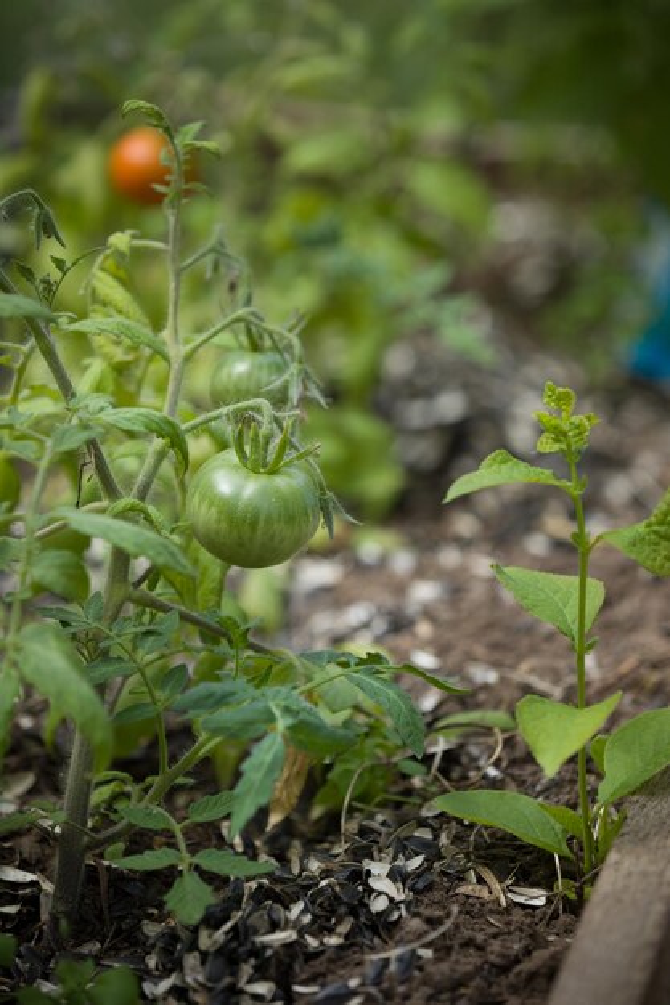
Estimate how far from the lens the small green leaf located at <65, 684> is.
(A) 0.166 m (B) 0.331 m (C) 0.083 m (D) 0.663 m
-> D
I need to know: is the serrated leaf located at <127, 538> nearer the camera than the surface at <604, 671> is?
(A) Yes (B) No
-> A
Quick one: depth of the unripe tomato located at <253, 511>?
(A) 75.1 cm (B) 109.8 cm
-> A
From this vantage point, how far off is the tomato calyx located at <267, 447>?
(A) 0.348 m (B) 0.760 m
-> B
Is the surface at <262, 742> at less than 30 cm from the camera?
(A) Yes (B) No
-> B
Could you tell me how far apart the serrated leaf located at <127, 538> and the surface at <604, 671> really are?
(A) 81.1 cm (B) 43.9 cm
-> B
